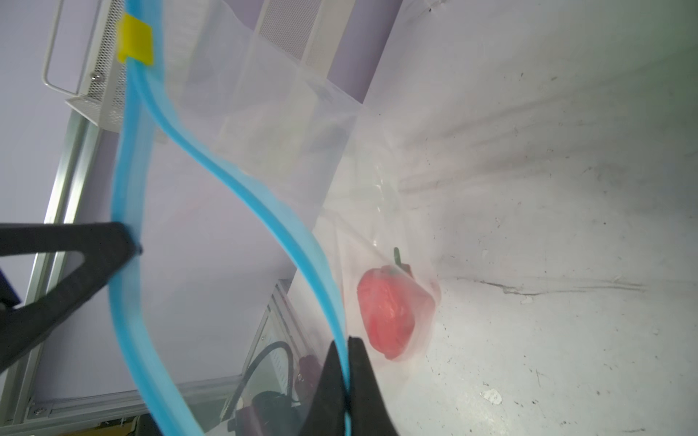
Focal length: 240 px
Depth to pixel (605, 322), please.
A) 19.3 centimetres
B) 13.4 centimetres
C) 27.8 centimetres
A
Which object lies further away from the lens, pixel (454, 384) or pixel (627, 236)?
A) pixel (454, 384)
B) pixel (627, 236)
A
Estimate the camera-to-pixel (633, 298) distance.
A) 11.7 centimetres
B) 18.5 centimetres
B
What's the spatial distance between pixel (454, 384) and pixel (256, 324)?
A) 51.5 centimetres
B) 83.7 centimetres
A
